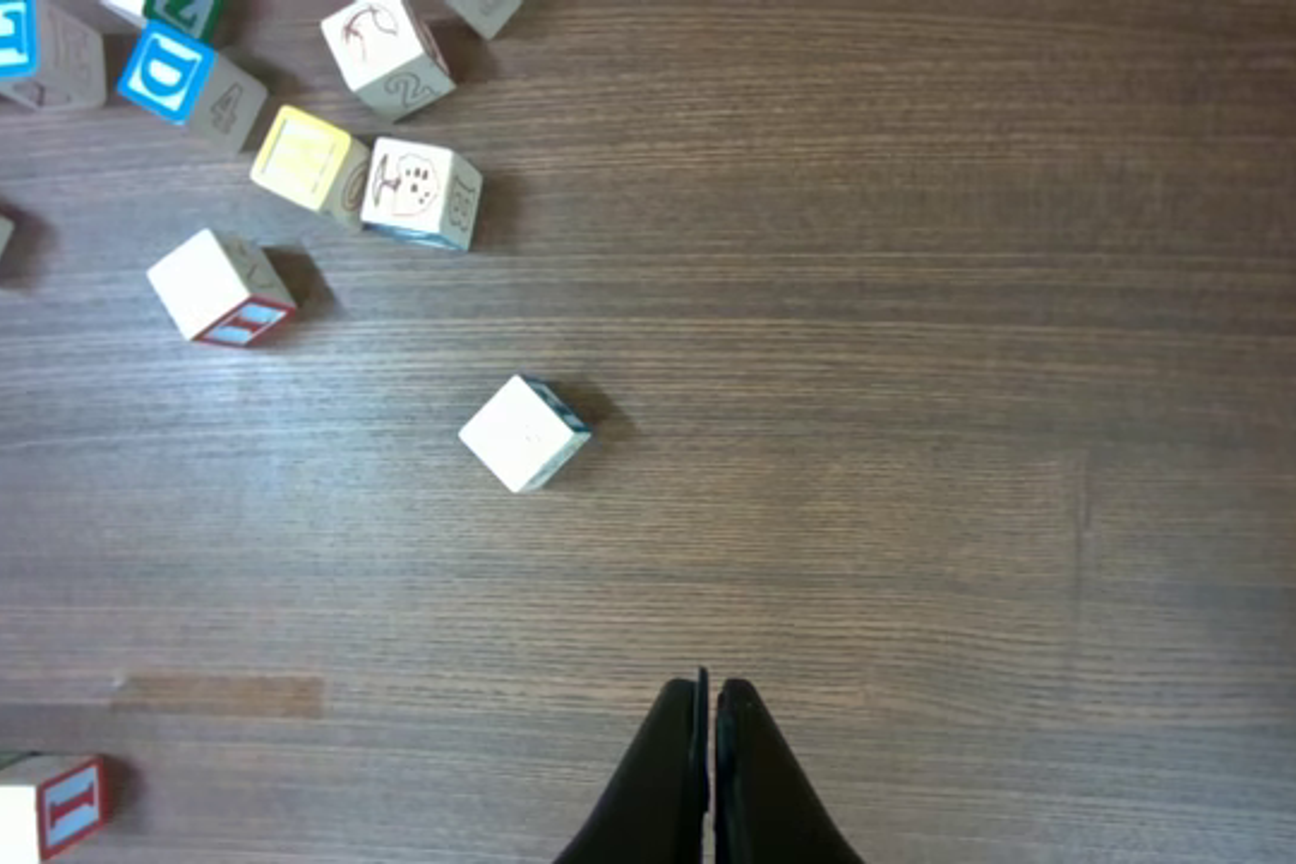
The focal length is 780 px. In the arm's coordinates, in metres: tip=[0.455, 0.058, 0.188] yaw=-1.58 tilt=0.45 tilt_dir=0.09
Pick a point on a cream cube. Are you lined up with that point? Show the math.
Cream cube: pixel (426, 181)
Where the gripper would land: (737, 532)
Offset right in the picture ≈ -0.109 m
Offset up in the picture ≈ 0.124 m
Picture right, in the arm's axes = (cos(yaw), sin(yaw)) = (cos(-1.58), sin(-1.58)) = (-0.009, -1.000)
Picture up, in the arm's axes = (-sin(yaw), cos(yaw)) = (1.000, -0.009)
Move = offset right · picture right + offset up · picture up = -0.109 · (-0.009, -1.000) + 0.124 · (1.000, -0.009) = (0.125, 0.108) m
Goal = tip + move = (0.455, 0.058) + (0.125, 0.108) = (0.580, 0.166) m
Length of the move = √(0.125² + 0.108²) = 0.165 m
Lined up (within 0.02 m)? 0.165 ≥ 0.02, so no
